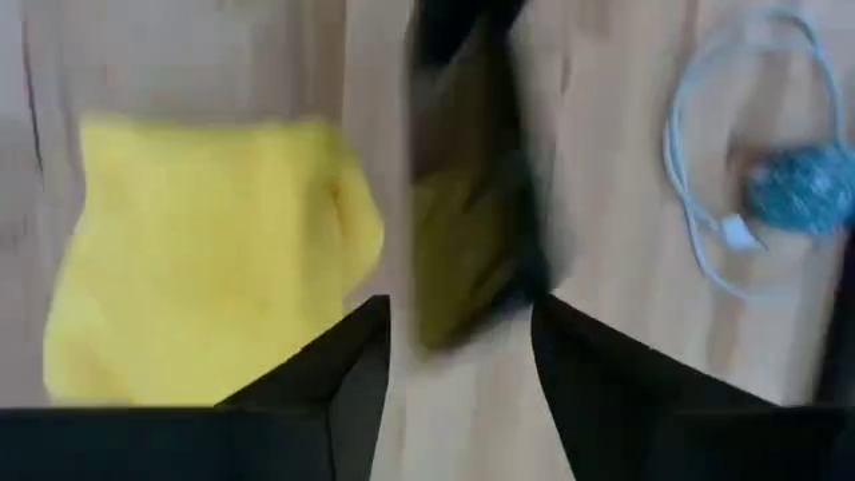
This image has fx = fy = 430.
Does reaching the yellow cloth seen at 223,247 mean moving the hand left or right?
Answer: Left.
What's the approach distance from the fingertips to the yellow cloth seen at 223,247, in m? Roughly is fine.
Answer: About 0.08 metres.
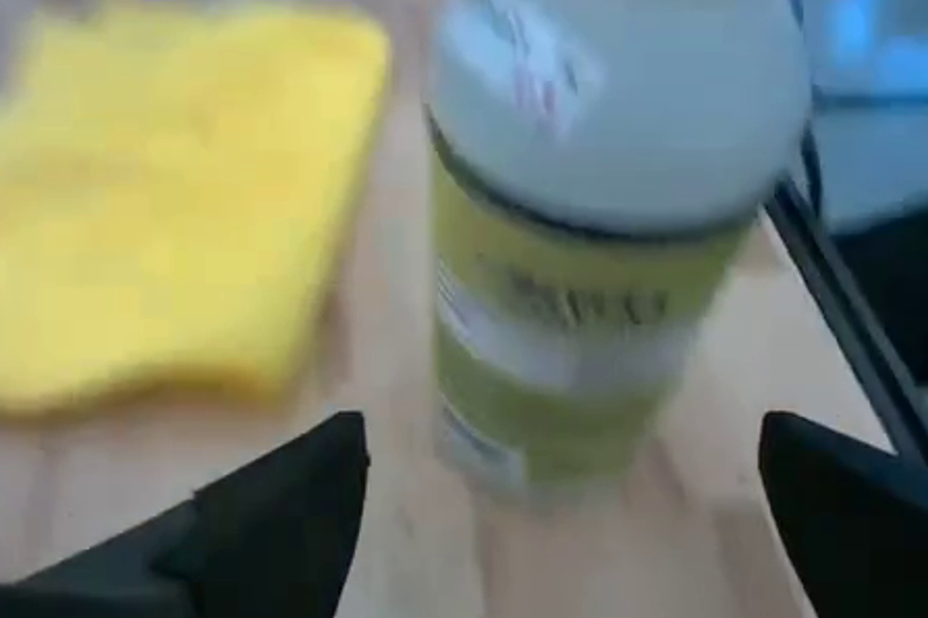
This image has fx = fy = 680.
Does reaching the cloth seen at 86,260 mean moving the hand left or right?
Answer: Left.
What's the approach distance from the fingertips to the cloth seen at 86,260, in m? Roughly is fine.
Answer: About 0.11 metres.
